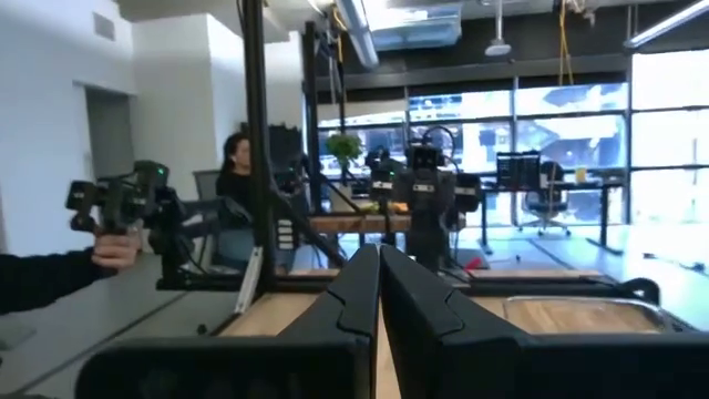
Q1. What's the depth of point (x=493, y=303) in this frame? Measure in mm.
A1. 694 millimeters

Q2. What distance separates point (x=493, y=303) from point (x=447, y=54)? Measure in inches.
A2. 166.4 inches

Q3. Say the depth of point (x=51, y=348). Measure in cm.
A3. 214.9 centimeters

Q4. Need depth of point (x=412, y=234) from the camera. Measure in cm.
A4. 73.7 centimeters

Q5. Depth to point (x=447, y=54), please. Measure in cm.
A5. 434.8 centimeters

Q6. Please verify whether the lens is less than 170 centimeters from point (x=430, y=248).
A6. yes

